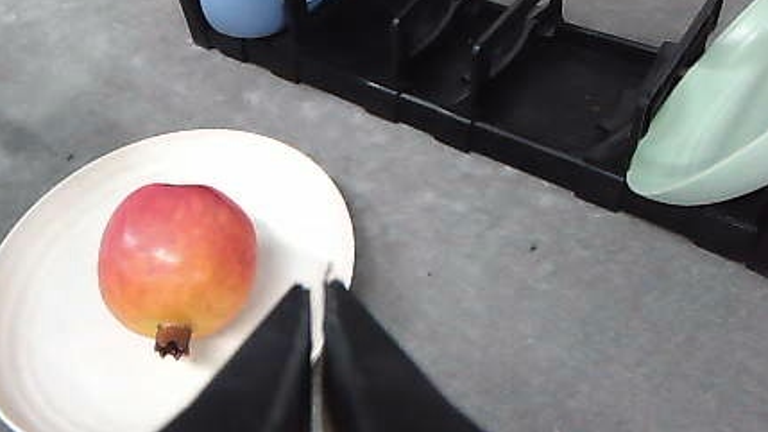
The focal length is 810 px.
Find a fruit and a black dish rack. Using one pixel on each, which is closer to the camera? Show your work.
Fruit: pixel (178, 244), depth ≈ 38.5 cm
Black dish rack: pixel (511, 83), depth ≈ 50.1 cm
Depths: 38.5 < 50.1
Answer: fruit
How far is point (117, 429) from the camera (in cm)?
38.0
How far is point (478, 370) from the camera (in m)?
0.379
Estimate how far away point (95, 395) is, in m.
0.398
